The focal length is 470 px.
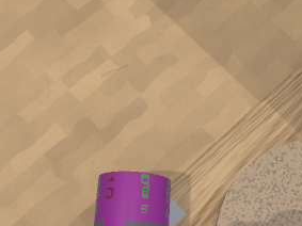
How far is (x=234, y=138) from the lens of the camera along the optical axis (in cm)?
23.8

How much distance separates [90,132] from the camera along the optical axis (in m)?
0.241

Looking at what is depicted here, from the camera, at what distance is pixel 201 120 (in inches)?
9.55

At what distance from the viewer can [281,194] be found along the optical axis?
224 millimetres
